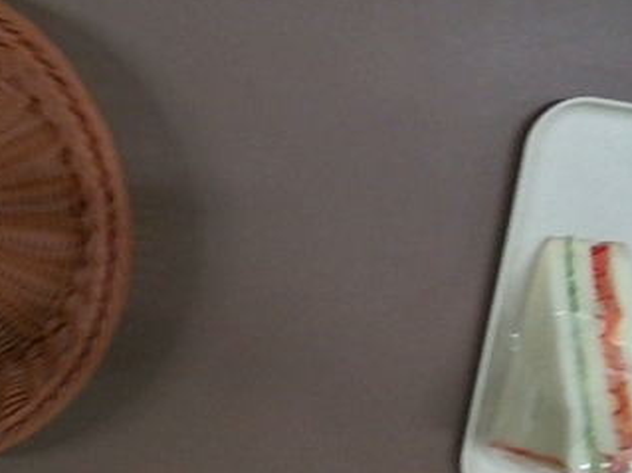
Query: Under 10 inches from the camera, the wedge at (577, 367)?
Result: No
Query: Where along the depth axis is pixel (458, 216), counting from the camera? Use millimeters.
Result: Around 479 millimeters
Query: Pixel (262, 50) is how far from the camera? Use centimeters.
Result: Around 45.8 centimeters
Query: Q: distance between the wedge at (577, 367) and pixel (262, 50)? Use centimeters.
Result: Around 25.5 centimeters
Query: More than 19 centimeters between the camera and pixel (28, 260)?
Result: Yes
